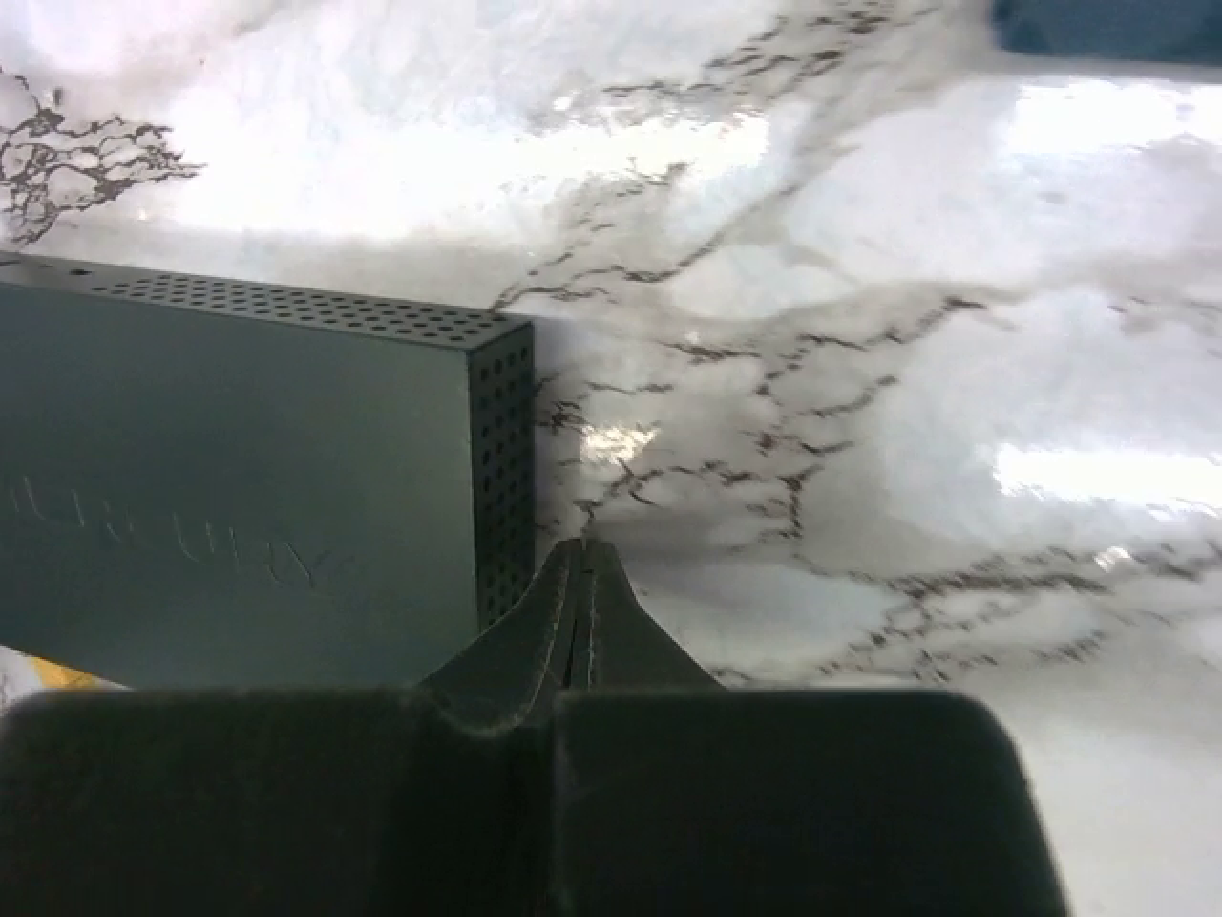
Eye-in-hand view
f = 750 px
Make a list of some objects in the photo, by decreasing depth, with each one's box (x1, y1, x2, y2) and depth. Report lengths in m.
yellow object: [29, 655, 101, 690], 0.224 m
gray perforated metal box: [0, 254, 535, 688], 0.147 m

